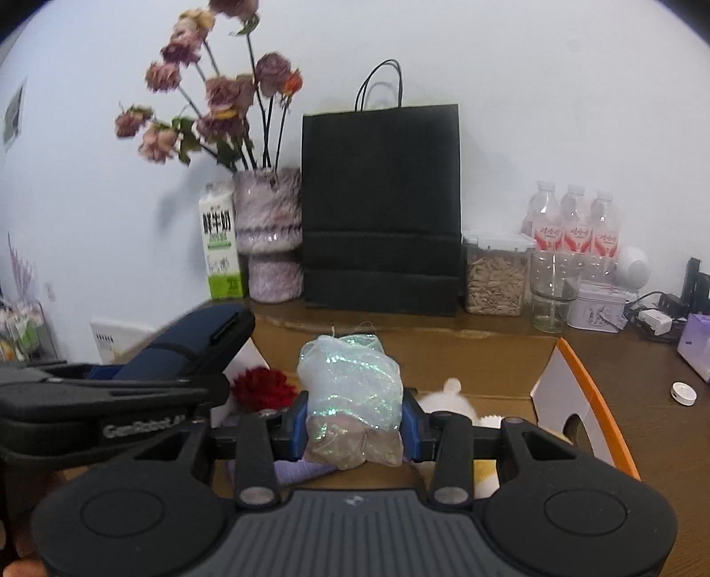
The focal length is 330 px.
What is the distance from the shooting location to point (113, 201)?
75.2cm

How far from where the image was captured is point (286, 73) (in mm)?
374

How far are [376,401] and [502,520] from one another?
81 millimetres

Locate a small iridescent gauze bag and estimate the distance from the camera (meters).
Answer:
[350, 390], 0.128 meters

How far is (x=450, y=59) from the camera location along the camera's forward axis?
1.465ft

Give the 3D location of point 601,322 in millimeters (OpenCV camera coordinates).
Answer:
(400, 3, 430)

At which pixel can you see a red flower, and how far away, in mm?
[262,388], 292 mm

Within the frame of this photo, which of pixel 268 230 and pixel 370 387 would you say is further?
pixel 268 230

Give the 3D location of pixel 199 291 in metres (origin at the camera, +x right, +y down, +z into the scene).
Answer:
(-0.402, -0.073, 0.781)

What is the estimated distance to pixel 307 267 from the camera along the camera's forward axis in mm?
554

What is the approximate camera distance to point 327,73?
0.51 meters

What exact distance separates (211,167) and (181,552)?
2.562 ft

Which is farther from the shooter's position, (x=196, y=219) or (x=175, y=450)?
(x=196, y=219)

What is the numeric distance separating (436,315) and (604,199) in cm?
39.6

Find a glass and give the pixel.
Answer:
(553, 293)

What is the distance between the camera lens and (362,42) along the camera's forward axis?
0.47 metres

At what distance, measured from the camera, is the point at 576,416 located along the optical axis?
0.20 metres

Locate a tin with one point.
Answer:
[597,306]

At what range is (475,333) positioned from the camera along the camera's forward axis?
0.29m

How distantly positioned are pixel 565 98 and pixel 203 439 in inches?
27.62

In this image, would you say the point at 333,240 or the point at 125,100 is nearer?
the point at 333,240
